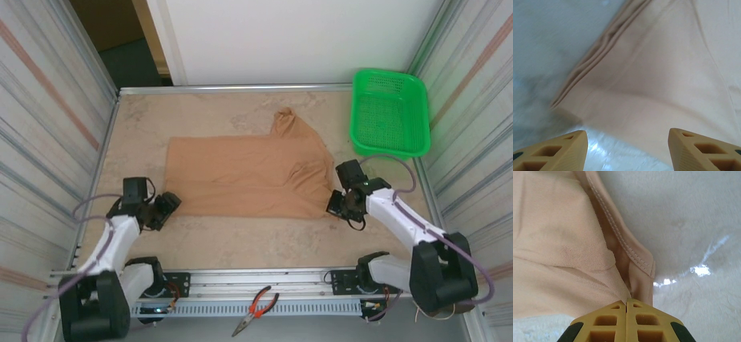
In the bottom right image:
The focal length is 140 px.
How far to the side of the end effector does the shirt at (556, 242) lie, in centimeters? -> Looks like 5.8 cm left.
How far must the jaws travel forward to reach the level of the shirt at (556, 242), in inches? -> 1.5 in forward.
